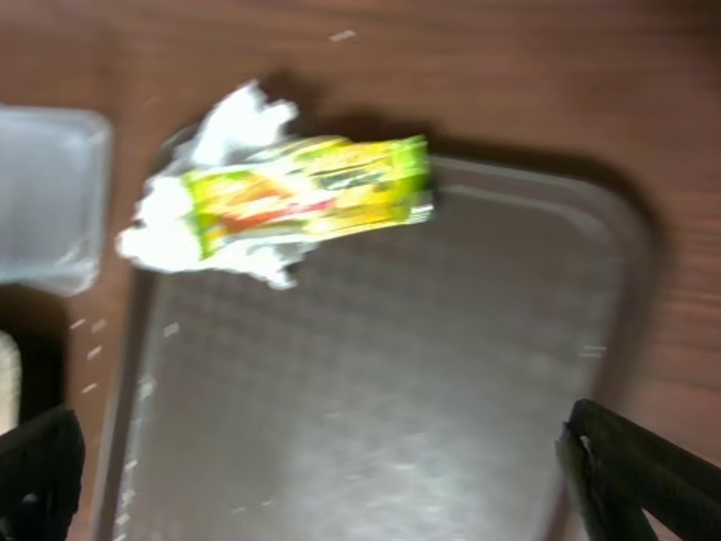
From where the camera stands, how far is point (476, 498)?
258mm

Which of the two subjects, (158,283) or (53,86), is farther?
(53,86)

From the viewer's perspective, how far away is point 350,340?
0.922ft

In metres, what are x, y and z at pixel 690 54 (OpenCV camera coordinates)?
(0.140, -0.092, 0.220)

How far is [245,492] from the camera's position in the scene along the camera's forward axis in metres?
0.31

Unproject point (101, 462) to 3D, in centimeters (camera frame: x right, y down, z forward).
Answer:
(-20.5, 15.2, 36.7)

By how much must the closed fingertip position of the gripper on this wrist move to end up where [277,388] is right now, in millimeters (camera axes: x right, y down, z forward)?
(-43, 39, 205)

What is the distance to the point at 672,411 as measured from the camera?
0.23 metres

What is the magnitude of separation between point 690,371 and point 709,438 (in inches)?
1.12

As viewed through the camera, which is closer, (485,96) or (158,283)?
(485,96)

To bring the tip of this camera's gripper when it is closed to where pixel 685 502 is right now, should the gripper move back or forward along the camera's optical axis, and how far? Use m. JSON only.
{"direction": "back", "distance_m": 0.025}

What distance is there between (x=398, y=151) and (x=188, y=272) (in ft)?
0.55

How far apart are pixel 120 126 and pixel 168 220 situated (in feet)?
0.38

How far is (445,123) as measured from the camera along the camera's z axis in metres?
0.26

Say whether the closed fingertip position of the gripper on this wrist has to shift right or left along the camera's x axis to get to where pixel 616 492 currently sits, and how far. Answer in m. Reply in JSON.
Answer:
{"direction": "right", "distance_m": 0.052}

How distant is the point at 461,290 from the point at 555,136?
86 mm

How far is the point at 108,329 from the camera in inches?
14.11

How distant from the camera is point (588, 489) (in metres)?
0.09

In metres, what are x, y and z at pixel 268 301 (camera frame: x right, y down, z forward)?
(-0.058, 0.019, 0.301)

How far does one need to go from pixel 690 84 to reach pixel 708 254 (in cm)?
7.3

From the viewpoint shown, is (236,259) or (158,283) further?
(158,283)

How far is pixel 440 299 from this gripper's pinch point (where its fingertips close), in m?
0.17

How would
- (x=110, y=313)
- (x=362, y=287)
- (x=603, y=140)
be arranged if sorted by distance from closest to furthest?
(x=603, y=140) → (x=362, y=287) → (x=110, y=313)

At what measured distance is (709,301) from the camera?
220 mm

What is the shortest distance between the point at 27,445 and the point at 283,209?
0.20m

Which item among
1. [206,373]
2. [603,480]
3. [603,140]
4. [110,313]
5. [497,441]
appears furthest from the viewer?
[110,313]

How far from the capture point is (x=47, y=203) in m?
0.34
